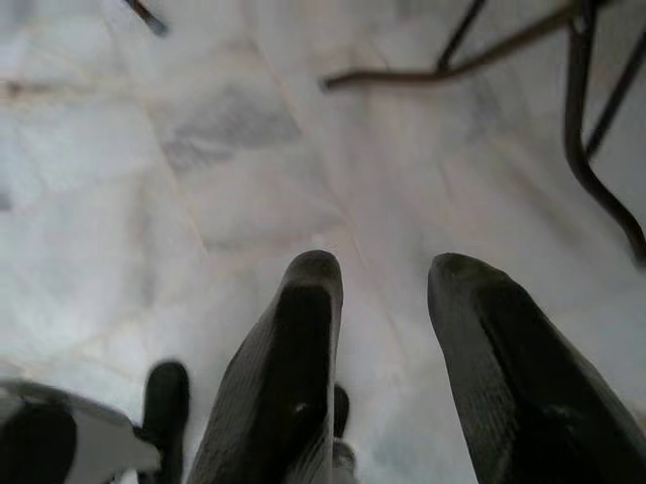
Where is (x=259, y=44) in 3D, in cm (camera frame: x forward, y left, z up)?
(84.4, 12.9, 39.9)

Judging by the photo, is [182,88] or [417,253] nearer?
[417,253]

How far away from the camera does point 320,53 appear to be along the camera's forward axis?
83.6 centimetres

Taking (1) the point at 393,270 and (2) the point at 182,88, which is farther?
(2) the point at 182,88

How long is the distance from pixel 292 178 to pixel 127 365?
424 mm

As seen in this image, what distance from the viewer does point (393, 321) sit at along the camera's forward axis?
0.671 meters

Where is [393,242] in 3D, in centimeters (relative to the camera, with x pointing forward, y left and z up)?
(71.2, -12.3, -0.9)

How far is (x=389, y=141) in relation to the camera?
0.784m

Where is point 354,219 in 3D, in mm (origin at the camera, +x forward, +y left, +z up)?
(723, -57, 32)

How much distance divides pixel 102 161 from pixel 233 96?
11.19 inches

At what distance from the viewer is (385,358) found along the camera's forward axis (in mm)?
657

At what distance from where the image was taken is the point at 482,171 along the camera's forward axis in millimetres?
790

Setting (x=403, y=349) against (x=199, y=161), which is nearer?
(x=403, y=349)

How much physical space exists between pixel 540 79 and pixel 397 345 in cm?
62.1

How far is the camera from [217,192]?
2.448ft

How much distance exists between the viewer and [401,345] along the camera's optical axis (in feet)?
2.168

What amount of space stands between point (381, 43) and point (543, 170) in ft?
1.367

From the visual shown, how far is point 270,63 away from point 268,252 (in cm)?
40.1

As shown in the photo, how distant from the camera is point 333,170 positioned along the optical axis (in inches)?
29.63

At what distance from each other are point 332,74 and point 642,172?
641mm

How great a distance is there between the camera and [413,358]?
655mm
